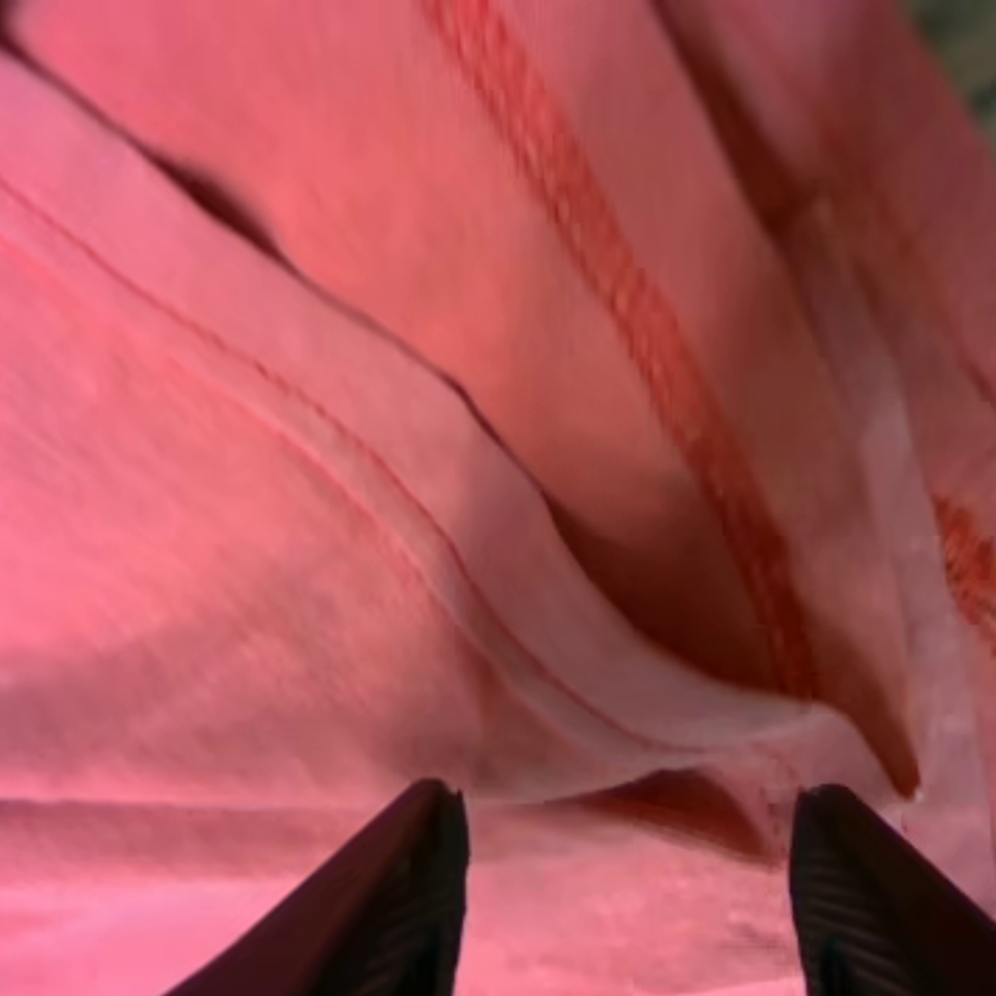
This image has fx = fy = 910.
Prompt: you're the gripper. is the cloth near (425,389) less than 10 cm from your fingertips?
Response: Yes

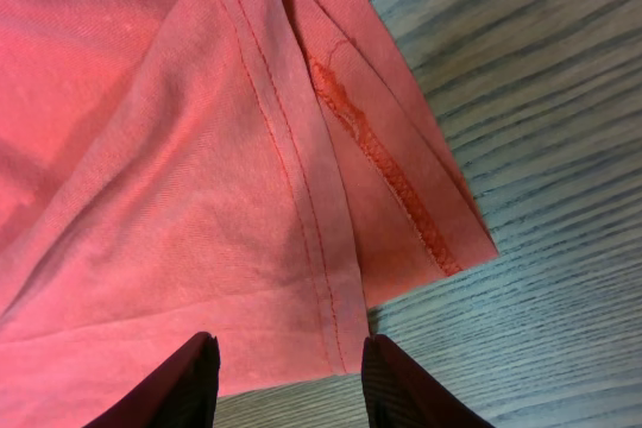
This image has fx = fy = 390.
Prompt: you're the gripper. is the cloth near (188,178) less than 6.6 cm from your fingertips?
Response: No

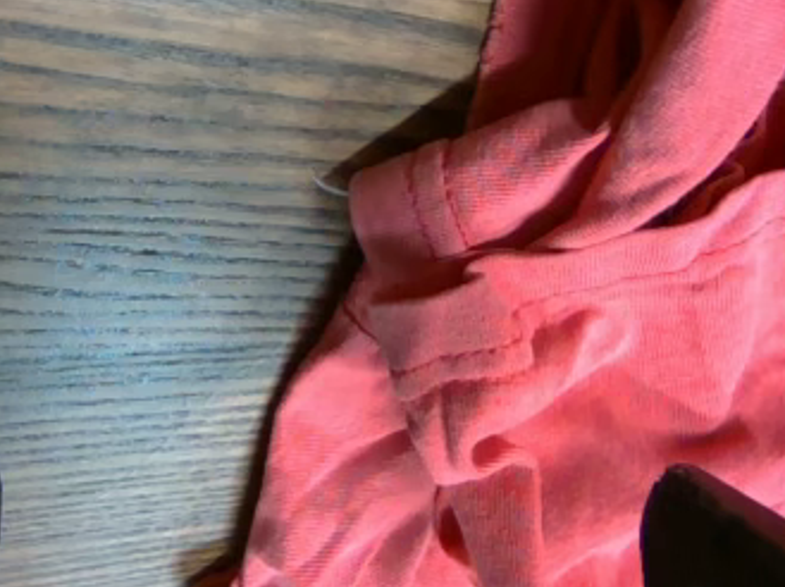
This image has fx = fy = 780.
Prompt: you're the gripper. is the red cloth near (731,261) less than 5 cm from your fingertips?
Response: No

